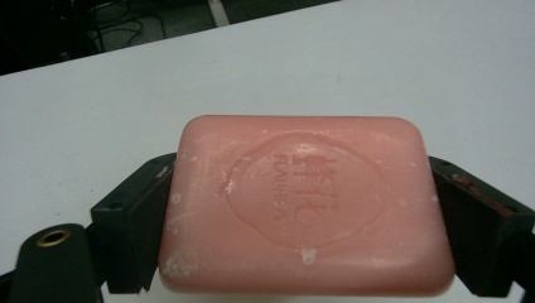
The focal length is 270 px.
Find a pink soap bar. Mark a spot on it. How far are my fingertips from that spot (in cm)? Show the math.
Where the fingertips would meet: pixel (291, 169), depth ≈ 11.4 cm
Pink soap bar: pixel (303, 208), depth ≈ 7.1 cm
Ahead = object depth - fingertip depth = 7.1 - 11.4 = -4.3 cm
Right of the fingertips ≈ 0.0 cm
Down from the fingertips ≈ 0.7 cm
Distance = √(ahead² + right² + down²) = √((-4.3)² + 0.0² + 0.7²) = 4.4 cm
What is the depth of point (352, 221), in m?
0.07
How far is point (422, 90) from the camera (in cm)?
26.1
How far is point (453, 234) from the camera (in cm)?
7.3
